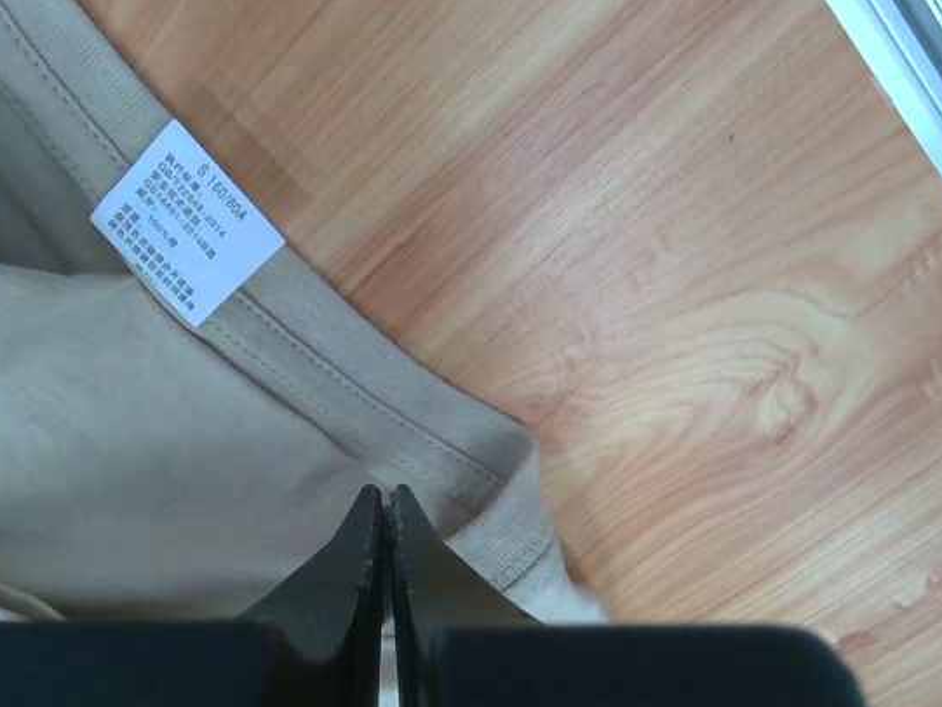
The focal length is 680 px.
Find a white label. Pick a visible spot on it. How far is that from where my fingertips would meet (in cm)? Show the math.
Where the fingertips would meet: at (387, 504), depth ≈ 14.9 cm
White label: at (181, 223), depth ≈ 14.4 cm
Forward = object depth - fingertip depth = 14.4 - 14.9 = -0.5 cm
Right of the fingertips ≈ -4.4 cm
Down from the fingertips ≈ -6.0 cm
Distance = √(forward² + right² + down²) = √((-0.5)² + (-4.4)² + (-6.0)²) = 7.5 cm
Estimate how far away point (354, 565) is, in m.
0.099
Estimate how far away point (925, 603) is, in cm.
18.6
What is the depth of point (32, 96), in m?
0.135
